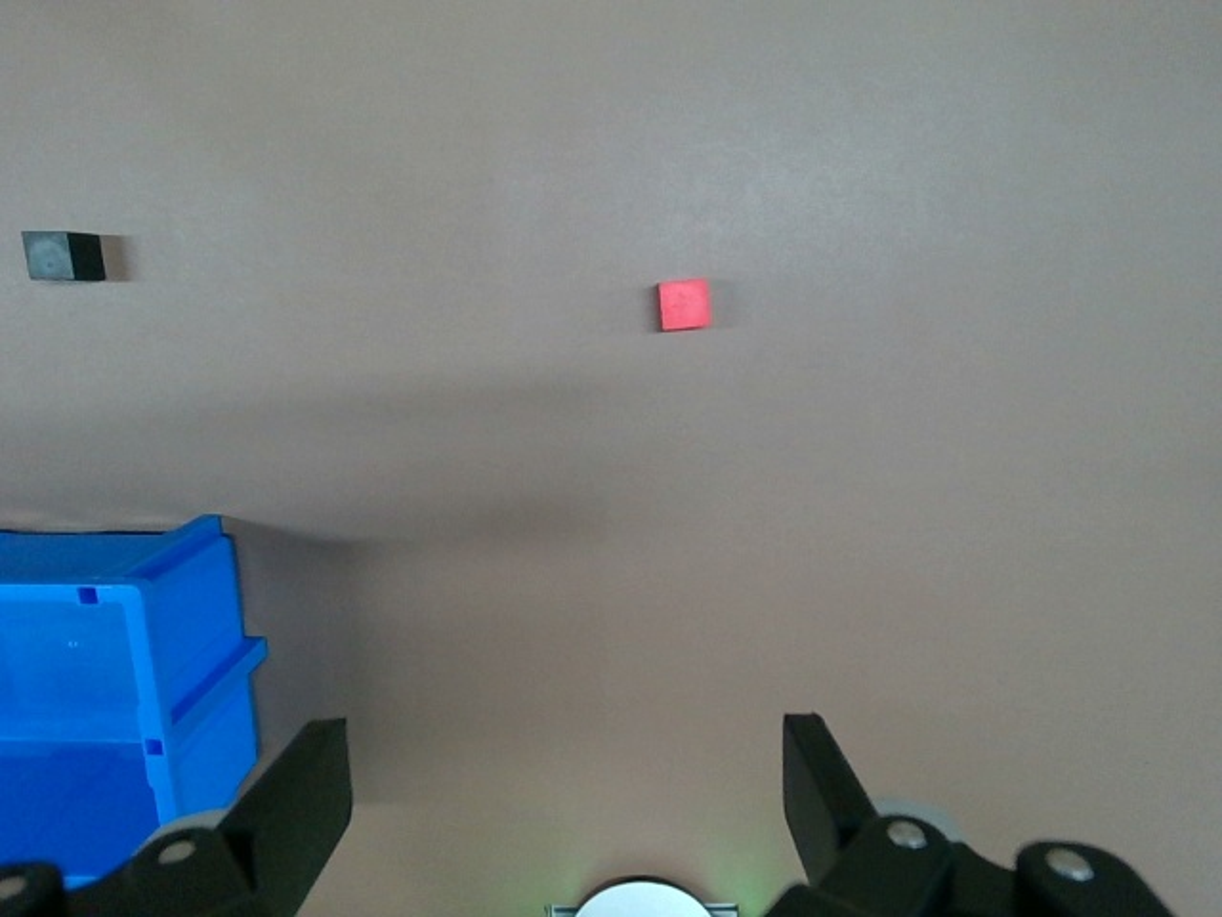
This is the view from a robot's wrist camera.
Query: In terms of the image's left and right, which way does the bright red matte cube at x=684, y=300 go to reach the black cube at x=58, y=256?
Result: left
Query: The bright red matte cube at x=684, y=300 narrower than 0.07 metres? Write 1 for yes and 0 for no.
Result: 1
